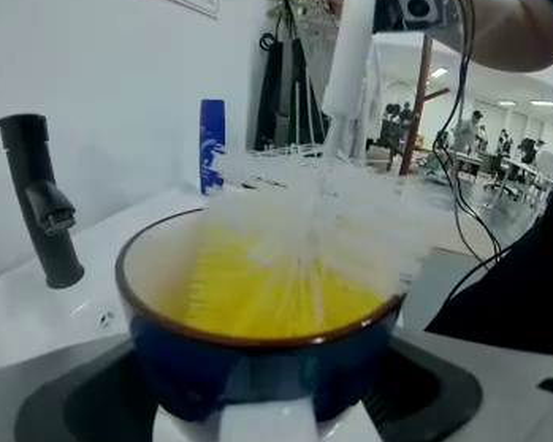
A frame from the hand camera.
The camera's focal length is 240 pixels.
deeper object, the cup at (x=255, y=376) vs the black faucet at (x=43, y=197): The black faucet
camera-to-surface at (x=369, y=97) distance: 1075 mm
nearer of the surface at (x=91, y=263) and the surface at (x=228, y=373): The surface at (x=228, y=373)
the surface at (x=373, y=99) camera depth: 1088 mm
the surface at (x=311, y=144) z-depth: 613 mm
less depth (the surface at (x=100, y=91) vs the surface at (x=149, y=404)): The surface at (x=149, y=404)
true distance the cup at (x=255, y=376) to the black faucet at (x=43, y=197): 191 mm
